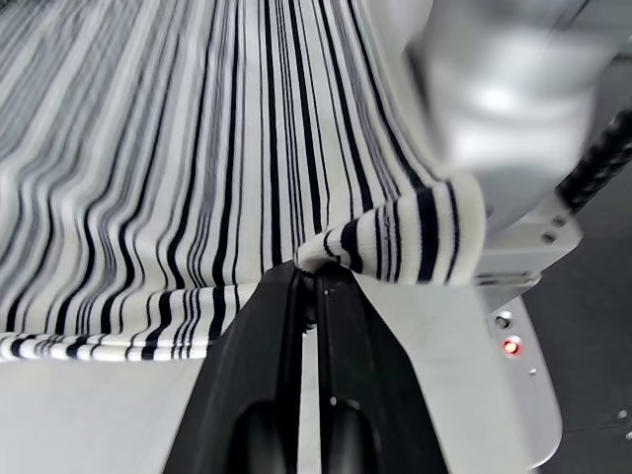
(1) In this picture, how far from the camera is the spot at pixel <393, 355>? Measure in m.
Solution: Its depth is about 0.062 meters.
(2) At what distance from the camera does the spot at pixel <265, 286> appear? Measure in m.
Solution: Maybe 0.075 meters.
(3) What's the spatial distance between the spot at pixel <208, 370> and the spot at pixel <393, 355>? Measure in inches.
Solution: Somewhere around 1.5 inches.
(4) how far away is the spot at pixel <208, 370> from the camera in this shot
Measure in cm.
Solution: Estimated at 6.0 centimeters.
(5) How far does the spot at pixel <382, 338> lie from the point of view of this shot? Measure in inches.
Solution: The spot at pixel <382, 338> sits about 2.5 inches away.
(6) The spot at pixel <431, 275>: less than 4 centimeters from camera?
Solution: No
